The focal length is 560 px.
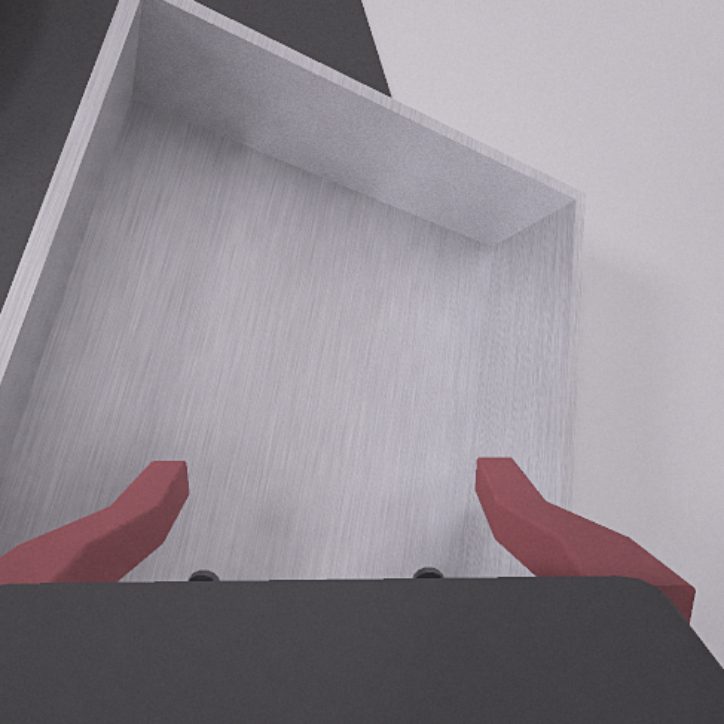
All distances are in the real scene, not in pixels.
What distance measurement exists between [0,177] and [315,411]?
13.7cm

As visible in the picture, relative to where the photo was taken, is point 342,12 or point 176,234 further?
point 342,12

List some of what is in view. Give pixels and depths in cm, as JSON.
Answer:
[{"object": "bin", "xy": [272, 321], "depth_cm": 21.8}]

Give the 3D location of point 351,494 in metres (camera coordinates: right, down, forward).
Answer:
(-0.004, 0.052, 0.220)

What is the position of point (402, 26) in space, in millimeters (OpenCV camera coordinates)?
(21, -173, 281)

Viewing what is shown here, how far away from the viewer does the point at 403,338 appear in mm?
243

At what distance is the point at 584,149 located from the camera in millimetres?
326

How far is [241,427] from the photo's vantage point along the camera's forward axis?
0.21 meters

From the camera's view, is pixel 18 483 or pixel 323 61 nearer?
pixel 18 483

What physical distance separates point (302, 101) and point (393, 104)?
32 mm

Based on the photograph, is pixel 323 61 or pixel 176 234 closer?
pixel 176 234

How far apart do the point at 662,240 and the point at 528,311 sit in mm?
163

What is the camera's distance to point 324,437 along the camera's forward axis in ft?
0.72

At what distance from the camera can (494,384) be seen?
0.24 m

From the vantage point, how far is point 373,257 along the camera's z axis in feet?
0.80

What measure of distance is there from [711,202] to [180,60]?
34.9 cm

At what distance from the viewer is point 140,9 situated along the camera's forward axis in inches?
6.56

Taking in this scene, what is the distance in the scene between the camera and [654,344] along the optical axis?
0.32 m
